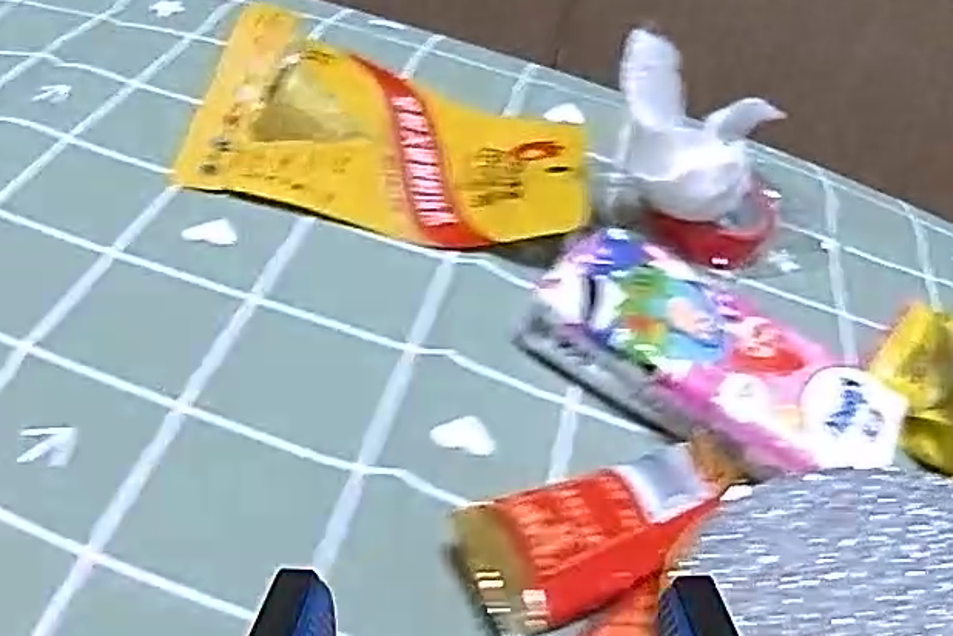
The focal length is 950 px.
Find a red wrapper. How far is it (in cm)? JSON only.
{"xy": [580, 556], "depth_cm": 20.6}
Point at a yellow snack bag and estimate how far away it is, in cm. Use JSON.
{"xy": [380, 147], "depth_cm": 34.0}
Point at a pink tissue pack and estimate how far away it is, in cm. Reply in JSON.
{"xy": [703, 355], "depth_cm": 26.1}
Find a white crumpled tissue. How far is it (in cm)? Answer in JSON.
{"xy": [688, 155], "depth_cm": 30.5}
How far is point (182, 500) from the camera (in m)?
0.205
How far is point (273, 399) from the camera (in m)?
0.237
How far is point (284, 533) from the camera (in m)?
0.206
